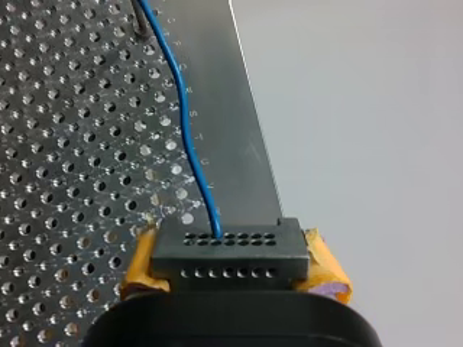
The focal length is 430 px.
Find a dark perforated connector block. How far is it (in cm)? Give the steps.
Position in the image: (256, 259)
Edges: (152, 254), (307, 254)
Size in pixels = 307 − 152 = 155 px
True size ≈ 3.9 cm
Distance = focal length × true size ÷ size in pixels = 430 × 3.9 ÷ 155 = 10.8 cm
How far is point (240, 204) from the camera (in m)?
0.335
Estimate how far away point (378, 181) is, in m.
0.342
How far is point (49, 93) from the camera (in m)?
0.344
